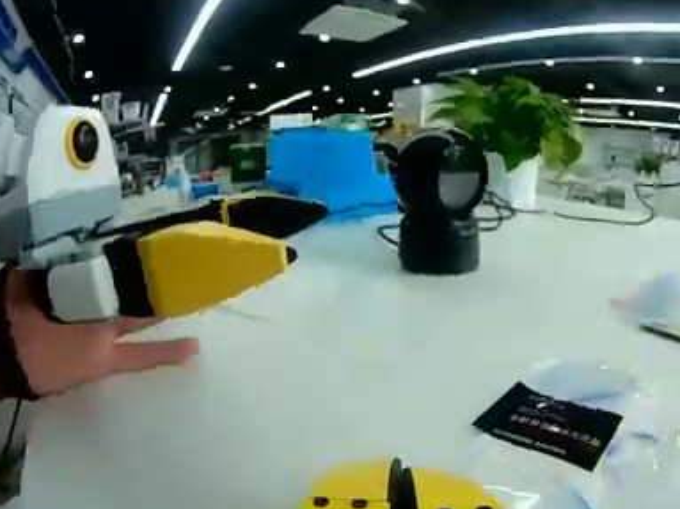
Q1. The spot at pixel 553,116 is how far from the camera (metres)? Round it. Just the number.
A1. 0.65

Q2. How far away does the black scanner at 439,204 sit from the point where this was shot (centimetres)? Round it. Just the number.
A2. 33

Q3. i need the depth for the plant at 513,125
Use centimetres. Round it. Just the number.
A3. 70

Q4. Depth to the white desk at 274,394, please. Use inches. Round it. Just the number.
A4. 7

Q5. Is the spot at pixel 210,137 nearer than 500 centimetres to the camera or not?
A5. nope

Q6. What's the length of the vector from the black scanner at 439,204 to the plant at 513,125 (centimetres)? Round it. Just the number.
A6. 51

